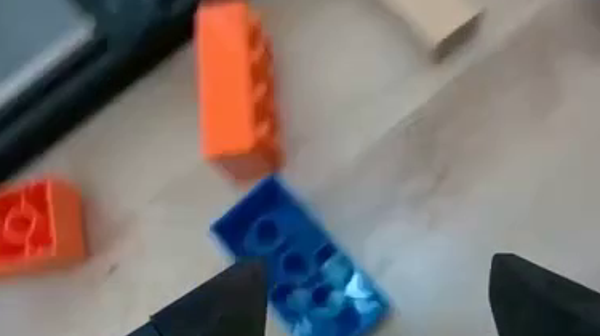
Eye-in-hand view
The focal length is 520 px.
Question: As the wrist camera sees it, which direction, right or left, takes the gripper away from contact with the orange block at (x=15, y=231)?
Answer: right

Question: If I drag the orange block at (x=15, y=231) straight toward the orange bar, which way does it move in the image, left or right?
Answer: right

